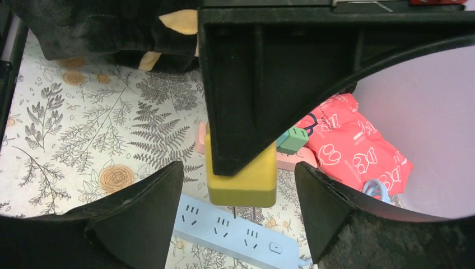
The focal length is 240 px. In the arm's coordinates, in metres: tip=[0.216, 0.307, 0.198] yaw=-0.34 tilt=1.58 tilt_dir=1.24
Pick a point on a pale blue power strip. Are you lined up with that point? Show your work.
Pale blue power strip: at (206, 225)
Spot straight below the gripper: (238, 167)
Offset right in the picture ≈ 0.036 m (measured parallel to the ground, though from here the point appears left of the landing spot)
Offset up in the picture ≈ 0.024 m (measured parallel to the ground, though from here the point appears below the landing spot)
Picture right, in the arm's axes = (cos(yaw), sin(yaw)) = (cos(-0.34), sin(-0.34)) = (0.943, -0.333)
Picture up, in the arm's axes = (-sin(yaw), cos(yaw)) = (0.333, 0.943)
Move = offset right × picture right + offset up × picture up = 0.036 × (0.943, -0.333) + 0.024 × (0.333, 0.943) = (0.042, 0.011) m
Goal = tip + move = (0.216, 0.307) + (0.042, 0.011) = (0.258, 0.318) m
Distance to move = √(0.042² + 0.011²) = 0.043 m
Lined up (within 0.02 m)? 0.043 ≥ 0.02, so no
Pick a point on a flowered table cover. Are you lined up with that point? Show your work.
Flowered table cover: at (104, 120)
Spot straight below the gripper: (238, 167)
Offset right in the picture ≈ -0.120 m
Offset up in the picture ≈ 0.154 m
Picture right, in the arm's axes = (cos(yaw), sin(yaw)) = (cos(-0.34), sin(-0.34)) = (0.943, -0.333)
Picture up, in the arm's axes = (-sin(yaw), cos(yaw)) = (0.333, 0.943)
Move = offset right × picture right + offset up × picture up = -0.120 × (0.943, -0.333) + 0.154 × (0.333, 0.943) = (-0.062, 0.185) m
Goal = tip + move = (0.216, 0.307) + (-0.062, 0.185) = (0.154, 0.492) m
Distance to move = √((-0.062)² + 0.185²) = 0.195 m
Lined up (within 0.02 m)? 0.195 ≥ 0.02, so no
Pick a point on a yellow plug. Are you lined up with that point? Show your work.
Yellow plug: at (245, 190)
Spot straight below the gripper: (238, 167)
Offset right in the picture ≈ 0.003 m
Offset up in the picture ≈ -0.016 m
Picture right, in the arm's axes = (cos(yaw), sin(yaw)) = (cos(-0.34), sin(-0.34)) = (0.943, -0.333)
Picture up, in the arm's axes = (-sin(yaw), cos(yaw)) = (0.333, 0.943)
Move = offset right × picture right + offset up × picture up = 0.003 × (0.943, -0.333) + (-0.016) × (0.333, 0.943) = (-0.002, -0.016) m
Goal = tip + move = (0.216, 0.307) + (-0.002, -0.016) = (0.214, 0.291) m
Distance to move = √((-0.002)² + (-0.016)²) = 0.016 m
Lined up (within 0.02 m)? 0.016 < 0.02, so yes
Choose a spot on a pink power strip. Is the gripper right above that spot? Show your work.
Pink power strip: at (287, 161)
Spot straight below the gripper: (238, 167)
Offset right in the picture ≈ 0.172 m
Offset up in the picture ≈ 0.159 m
Picture right, in the arm's axes = (cos(yaw), sin(yaw)) = (cos(-0.34), sin(-0.34)) = (0.943, -0.333)
Picture up, in the arm's axes = (-sin(yaw), cos(yaw)) = (0.333, 0.943)
Move = offset right × picture right + offset up × picture up = 0.172 × (0.943, -0.333) + 0.159 × (0.333, 0.943) = (0.215, 0.093) m
Goal = tip + move = (0.216, 0.307) + (0.215, 0.093) = (0.431, 0.400) m
Distance to move = √(0.215² + 0.093²) = 0.234 m
Lined up (within 0.02 m)? 0.234 ≥ 0.02, so no
